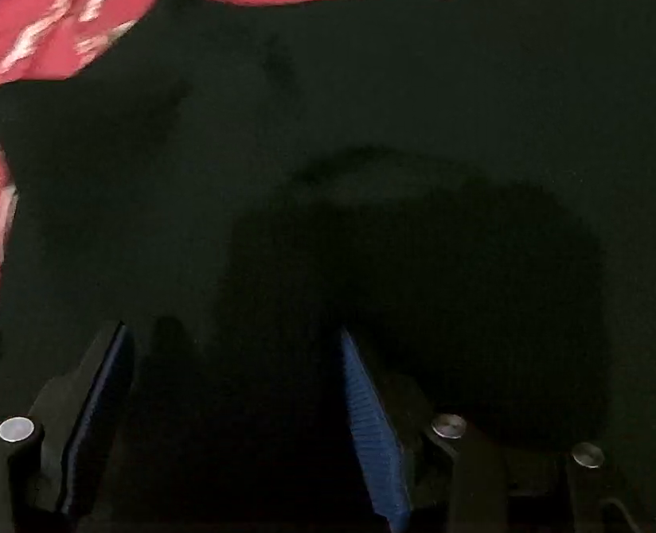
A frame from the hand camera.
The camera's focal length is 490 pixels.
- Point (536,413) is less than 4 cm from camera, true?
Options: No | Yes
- No
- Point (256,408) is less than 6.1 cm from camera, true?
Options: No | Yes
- No
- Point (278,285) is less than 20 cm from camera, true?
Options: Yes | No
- Yes
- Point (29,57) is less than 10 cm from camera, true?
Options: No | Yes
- No
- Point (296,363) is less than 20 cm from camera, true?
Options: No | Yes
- Yes
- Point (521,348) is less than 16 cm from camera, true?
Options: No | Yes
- Yes
